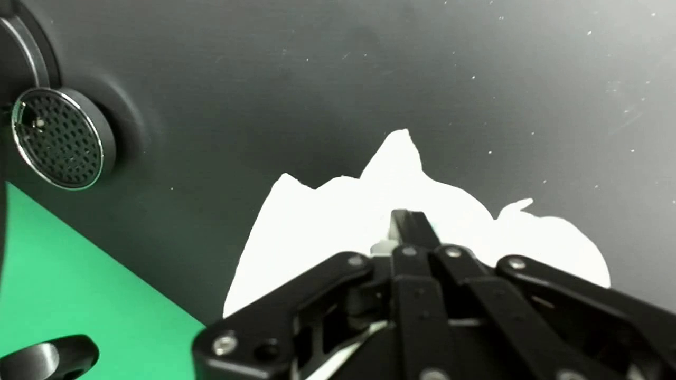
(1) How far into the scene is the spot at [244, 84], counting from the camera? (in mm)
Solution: 314 millimeters
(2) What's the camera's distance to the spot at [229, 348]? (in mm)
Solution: 84 millimeters
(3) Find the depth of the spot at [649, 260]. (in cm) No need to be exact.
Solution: 30 centimeters
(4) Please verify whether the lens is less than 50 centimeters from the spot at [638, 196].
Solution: yes
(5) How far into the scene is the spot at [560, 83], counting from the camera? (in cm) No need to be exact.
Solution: 26 centimeters
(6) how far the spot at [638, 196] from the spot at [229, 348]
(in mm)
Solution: 312 millimeters
